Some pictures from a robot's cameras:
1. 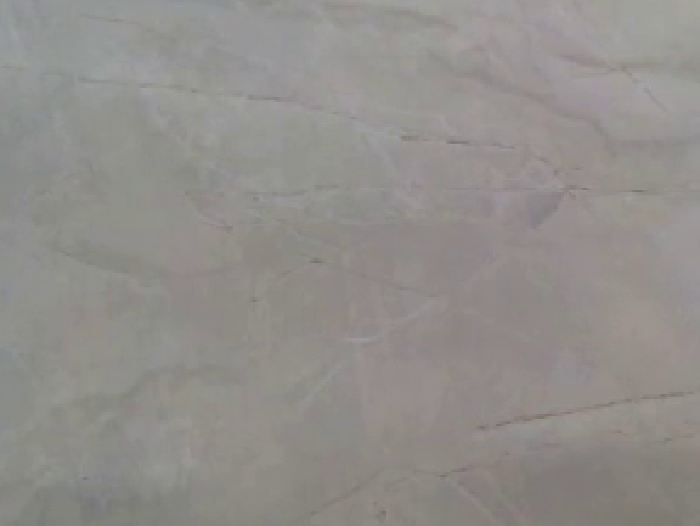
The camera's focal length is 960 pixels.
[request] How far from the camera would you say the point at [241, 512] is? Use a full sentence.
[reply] The point at [241, 512] lies at roughly 0.156 m from the camera.
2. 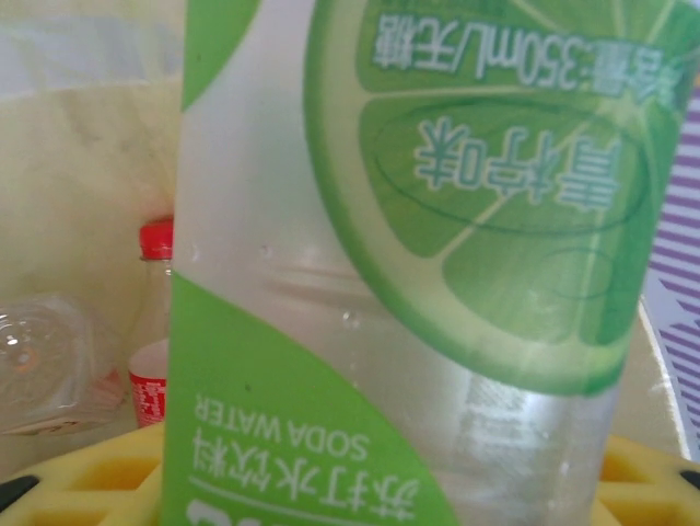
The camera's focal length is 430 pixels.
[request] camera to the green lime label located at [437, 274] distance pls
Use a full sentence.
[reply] The green lime label located at [437, 274] has a depth from the camera of 0.052 m.
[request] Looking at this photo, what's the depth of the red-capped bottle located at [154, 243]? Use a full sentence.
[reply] The red-capped bottle located at [154, 243] lies at roughly 0.235 m from the camera.
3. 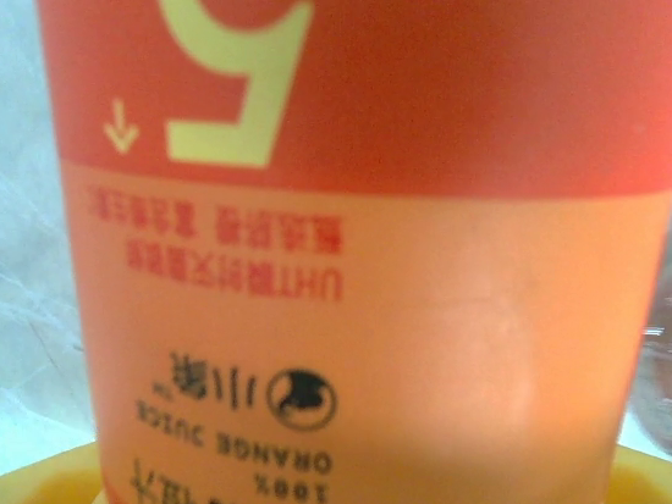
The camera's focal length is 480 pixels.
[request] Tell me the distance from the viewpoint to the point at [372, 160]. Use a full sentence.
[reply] From the lens, the point at [372, 160] is about 0.039 m away.
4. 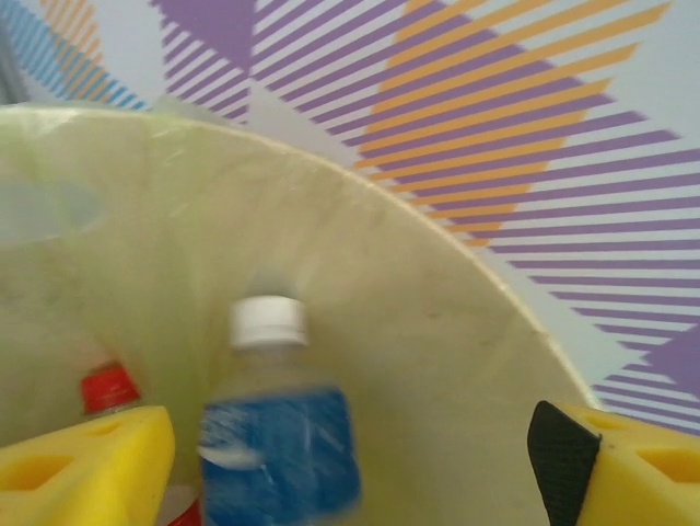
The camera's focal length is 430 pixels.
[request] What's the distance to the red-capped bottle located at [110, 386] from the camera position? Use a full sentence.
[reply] The range from the camera to the red-capped bottle located at [110, 386] is 0.226 m.
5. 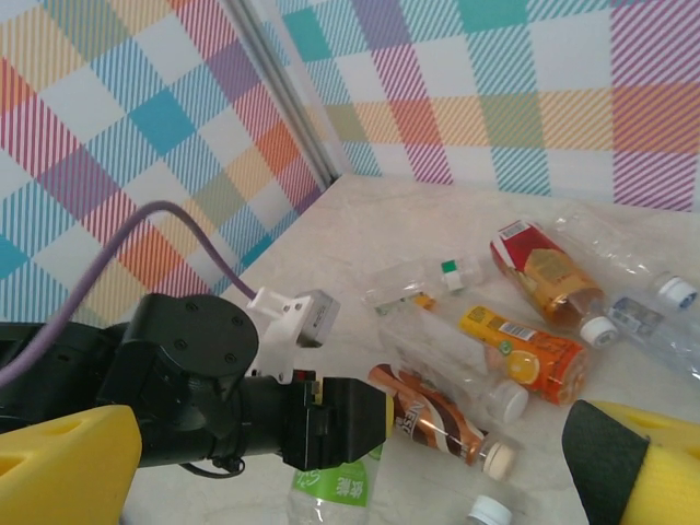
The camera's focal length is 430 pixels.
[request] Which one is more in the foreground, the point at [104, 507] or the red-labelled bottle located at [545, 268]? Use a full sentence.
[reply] Of the point at [104, 507] and the red-labelled bottle located at [545, 268], the shallower in depth is the point at [104, 507].
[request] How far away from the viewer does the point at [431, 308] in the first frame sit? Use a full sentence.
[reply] The picture puts the point at [431, 308] in the first frame at a depth of 0.178 m.
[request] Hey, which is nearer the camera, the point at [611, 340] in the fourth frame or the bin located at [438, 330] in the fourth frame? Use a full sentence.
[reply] Of the point at [611, 340] in the fourth frame and the bin located at [438, 330] in the fourth frame, the lower depth value goes to the bin located at [438, 330] in the fourth frame.
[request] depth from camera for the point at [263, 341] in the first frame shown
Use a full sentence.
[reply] The camera is separated from the point at [263, 341] in the first frame shown by 0.176 m.
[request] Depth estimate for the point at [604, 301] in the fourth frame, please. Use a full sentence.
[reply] The depth of the point at [604, 301] in the fourth frame is 0.199 m.
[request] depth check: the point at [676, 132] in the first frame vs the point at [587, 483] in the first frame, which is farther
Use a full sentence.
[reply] Between the point at [676, 132] in the first frame and the point at [587, 483] in the first frame, the one lying at greater depth is the point at [676, 132] in the first frame.
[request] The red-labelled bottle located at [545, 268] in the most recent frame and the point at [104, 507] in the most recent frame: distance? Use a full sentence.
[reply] The actual distance between the red-labelled bottle located at [545, 268] in the most recent frame and the point at [104, 507] in the most recent frame is close to 0.484 m.
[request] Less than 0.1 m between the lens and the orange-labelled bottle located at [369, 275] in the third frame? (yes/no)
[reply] Yes
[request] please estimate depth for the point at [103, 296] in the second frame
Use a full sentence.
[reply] The point at [103, 296] in the second frame has a depth from the camera of 0.244 m.
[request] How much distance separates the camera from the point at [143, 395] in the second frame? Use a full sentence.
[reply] The camera sees the point at [143, 395] in the second frame at a depth of 0.240 m.
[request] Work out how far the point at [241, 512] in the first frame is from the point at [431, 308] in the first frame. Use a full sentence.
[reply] Taking depth into account, the point at [241, 512] in the first frame and the point at [431, 308] in the first frame are 0.051 m apart.
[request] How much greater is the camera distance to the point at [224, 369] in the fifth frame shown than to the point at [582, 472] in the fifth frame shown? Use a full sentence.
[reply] The range offset of the point at [224, 369] in the fifth frame shown beyond the point at [582, 472] in the fifth frame shown is 0.137 m.
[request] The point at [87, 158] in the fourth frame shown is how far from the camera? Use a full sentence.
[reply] The estimated depth of the point at [87, 158] in the fourth frame shown from the camera is 0.148 m.
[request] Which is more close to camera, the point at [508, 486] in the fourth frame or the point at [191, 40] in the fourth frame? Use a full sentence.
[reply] From the camera's viewpoint, the closer of the point at [508, 486] in the fourth frame and the point at [191, 40] in the fourth frame is the point at [508, 486] in the fourth frame.
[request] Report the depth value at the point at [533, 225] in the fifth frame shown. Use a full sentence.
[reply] Relative to the camera, the point at [533, 225] in the fifth frame shown sits at a depth of 0.532 m.
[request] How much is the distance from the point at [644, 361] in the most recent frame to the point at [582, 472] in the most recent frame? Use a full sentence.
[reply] The real-world distance between the point at [644, 361] in the most recent frame and the point at [582, 472] in the most recent frame is approximately 0.430 m.
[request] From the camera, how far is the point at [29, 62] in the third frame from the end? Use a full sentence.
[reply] The picture puts the point at [29, 62] in the third frame from the end at a depth of 0.106 m.
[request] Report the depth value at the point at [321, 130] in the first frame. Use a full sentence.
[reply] Measured from the camera, the point at [321, 130] in the first frame is 0.210 m away.
